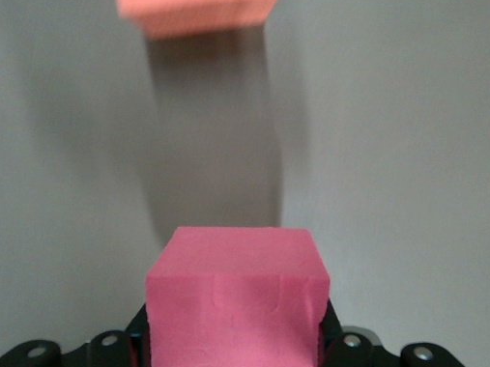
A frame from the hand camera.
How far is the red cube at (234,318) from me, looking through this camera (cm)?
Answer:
Somewhere near 12.1 centimeters.
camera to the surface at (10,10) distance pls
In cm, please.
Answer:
Close to 18.8 centimeters.
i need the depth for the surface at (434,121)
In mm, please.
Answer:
It's about 208 millimeters away.
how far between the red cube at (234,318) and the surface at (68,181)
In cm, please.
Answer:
Straight line: 13.5 centimeters.
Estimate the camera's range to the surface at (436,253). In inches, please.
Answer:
It's 8.9 inches away.
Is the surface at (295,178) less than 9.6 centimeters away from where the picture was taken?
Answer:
No
